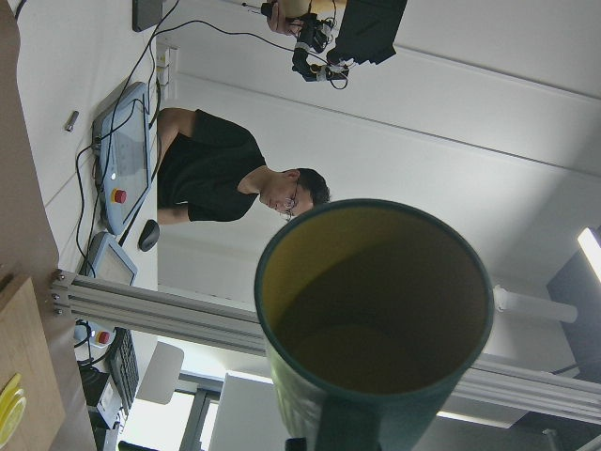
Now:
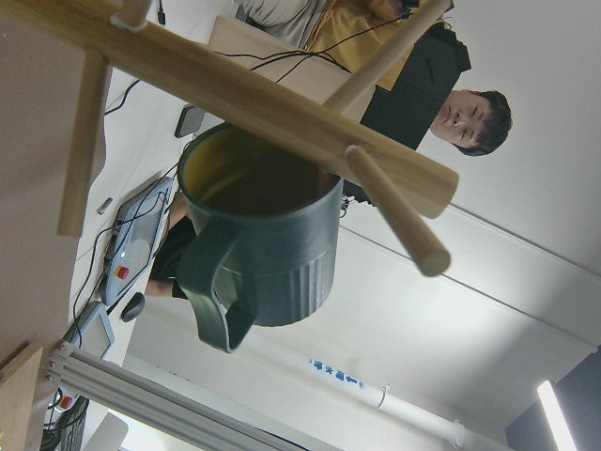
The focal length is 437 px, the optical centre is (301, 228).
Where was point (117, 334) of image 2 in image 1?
[140, 265]
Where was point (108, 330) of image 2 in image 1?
[126, 261]
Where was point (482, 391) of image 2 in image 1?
[519, 253]
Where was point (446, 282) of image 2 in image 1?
[468, 150]
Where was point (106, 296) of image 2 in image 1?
[111, 225]
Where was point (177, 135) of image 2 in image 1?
[135, 29]
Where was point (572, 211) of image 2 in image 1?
[598, 41]
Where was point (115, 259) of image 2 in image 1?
[107, 182]
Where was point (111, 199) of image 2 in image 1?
[77, 113]
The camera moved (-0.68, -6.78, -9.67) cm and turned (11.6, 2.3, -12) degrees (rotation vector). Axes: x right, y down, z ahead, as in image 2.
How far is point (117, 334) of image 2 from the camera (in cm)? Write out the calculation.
Same point in image 1: (140, 265)
Lens distortion: small
Corrected for the turn = (140, 265) rotated by (-11.6, -2.3, 12) degrees = (101, 319)
Disparity in x = 101 − 117 = -16 px
Pixels from centre = 101 − 301 = -200 px
Depth = (focal length × move right − pixels from centre × move ahead) ÷ disparity = (437 × (-0.68) − (-200) × (-9.67)) ÷ (-16) = (-297.16 − 1934) ÷ (-16) = -2231.16 ÷ (-16) = 139.4 cm
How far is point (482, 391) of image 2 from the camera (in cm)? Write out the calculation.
Same point in image 1: (519, 253)
Lens distortion: small
Corrected for the turn = (519, 253) rotated by (-11.6, -2.3, 12) degrees = (487, 387)
Disparity in x = 487 − 482 = 5 px, too small to triangulate
Depth ≈ 304.9 cm
